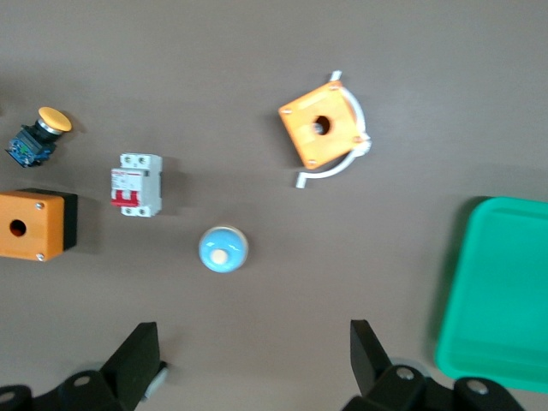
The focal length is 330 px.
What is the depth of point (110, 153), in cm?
44.7
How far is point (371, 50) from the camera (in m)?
0.42
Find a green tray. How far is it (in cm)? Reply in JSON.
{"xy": [493, 337], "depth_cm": 47.9}
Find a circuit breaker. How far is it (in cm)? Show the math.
Location: (135, 193)
Edges: (136, 216), (137, 153)
Span in the image = √((137 - 136)² + (216 - 153)²) = 63 px
Real span ≈ 7.8 cm
Depth = focal length × real span / span in the image = 330 × 7.8 / 63 = 40.9 cm
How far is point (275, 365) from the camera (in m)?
0.50
